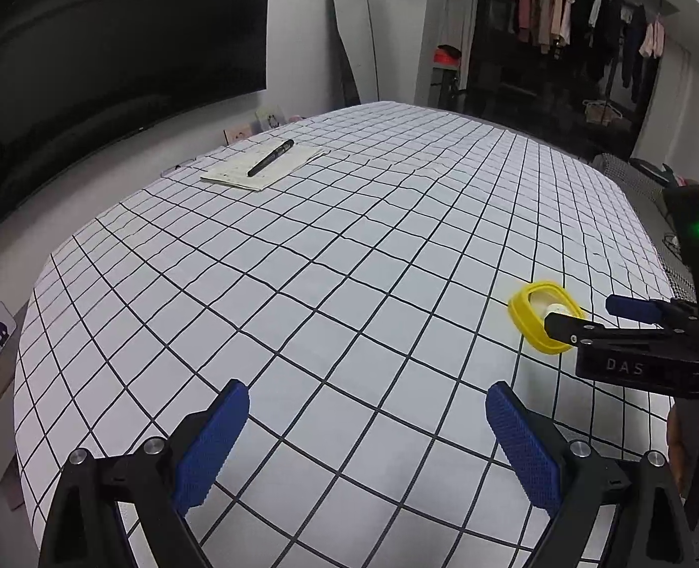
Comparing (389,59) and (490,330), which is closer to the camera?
(490,330)

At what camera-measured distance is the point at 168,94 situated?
896mm

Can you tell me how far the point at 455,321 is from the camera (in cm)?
23.2

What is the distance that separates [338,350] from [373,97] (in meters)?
2.395

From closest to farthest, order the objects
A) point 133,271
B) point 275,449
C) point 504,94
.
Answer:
1. point 275,449
2. point 133,271
3. point 504,94

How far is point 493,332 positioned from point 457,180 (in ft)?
0.966

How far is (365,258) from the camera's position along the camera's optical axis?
0.933 feet

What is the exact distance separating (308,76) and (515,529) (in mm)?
2154

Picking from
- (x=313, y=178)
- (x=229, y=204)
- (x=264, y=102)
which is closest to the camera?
(x=229, y=204)

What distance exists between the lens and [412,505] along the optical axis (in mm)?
134

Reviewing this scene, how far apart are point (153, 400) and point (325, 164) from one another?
0.396m

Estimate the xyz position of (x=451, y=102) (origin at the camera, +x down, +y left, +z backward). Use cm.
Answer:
(-192.3, -103.7, -270.0)

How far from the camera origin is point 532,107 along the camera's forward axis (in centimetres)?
260.4

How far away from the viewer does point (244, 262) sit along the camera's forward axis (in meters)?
0.276

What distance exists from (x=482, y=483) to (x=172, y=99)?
1.422 m

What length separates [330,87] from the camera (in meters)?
1.877

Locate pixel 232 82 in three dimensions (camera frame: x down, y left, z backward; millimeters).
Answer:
(-941, 558, -1136)

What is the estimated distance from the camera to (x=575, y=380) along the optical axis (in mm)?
188

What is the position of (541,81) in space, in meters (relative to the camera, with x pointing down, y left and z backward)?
(-2.263, -2.042, -2.324)

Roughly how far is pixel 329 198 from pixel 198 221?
163 mm

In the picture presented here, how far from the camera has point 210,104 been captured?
3.618ft

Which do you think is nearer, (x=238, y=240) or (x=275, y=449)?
(x=275, y=449)

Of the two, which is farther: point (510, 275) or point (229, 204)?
point (229, 204)
